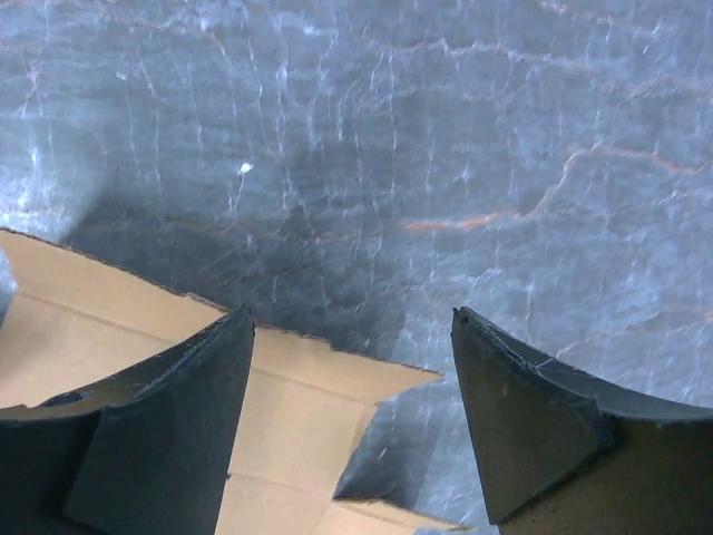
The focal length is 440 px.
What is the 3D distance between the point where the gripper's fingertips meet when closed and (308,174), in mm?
82

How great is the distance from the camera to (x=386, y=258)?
8.76 inches

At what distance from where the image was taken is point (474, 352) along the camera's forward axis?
0.12 meters

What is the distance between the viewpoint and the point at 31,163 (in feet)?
0.56

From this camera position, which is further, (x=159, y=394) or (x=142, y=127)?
(x=142, y=127)

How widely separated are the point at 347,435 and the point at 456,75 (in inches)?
7.74

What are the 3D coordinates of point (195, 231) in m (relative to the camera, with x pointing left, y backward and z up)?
(0.072, -0.194, 0.017)

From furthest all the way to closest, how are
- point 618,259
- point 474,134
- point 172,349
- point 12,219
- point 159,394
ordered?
point 618,259
point 474,134
point 12,219
point 172,349
point 159,394

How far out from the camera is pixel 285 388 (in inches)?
8.88

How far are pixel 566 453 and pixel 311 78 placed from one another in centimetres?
17.5

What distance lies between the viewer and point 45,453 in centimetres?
5.1

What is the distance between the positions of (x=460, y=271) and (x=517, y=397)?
0.489 feet

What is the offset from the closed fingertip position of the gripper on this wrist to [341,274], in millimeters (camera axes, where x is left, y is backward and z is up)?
(6, -69, 14)

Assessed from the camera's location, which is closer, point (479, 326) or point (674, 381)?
point (479, 326)

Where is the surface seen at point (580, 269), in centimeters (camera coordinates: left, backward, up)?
(-13.4, -25.8, 0.0)

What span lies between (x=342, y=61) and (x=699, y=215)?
245mm

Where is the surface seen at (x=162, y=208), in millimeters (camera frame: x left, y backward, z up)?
(84, -188, 26)

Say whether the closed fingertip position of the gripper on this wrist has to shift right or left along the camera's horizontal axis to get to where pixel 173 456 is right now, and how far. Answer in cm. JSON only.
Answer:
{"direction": "left", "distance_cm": 3.4}

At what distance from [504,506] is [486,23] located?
8.03 inches

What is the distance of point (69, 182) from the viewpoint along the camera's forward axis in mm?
176

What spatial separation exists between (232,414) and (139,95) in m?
0.13

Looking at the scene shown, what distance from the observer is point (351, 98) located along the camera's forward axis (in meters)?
0.20

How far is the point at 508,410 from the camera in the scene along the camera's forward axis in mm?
96

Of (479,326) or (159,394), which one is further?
(479,326)

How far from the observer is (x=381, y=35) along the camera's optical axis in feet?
0.64

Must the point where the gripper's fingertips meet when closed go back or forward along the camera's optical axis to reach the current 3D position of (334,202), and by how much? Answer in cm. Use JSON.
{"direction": "forward", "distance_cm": 5.9}

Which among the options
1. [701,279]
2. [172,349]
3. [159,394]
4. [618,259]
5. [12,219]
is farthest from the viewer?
[701,279]
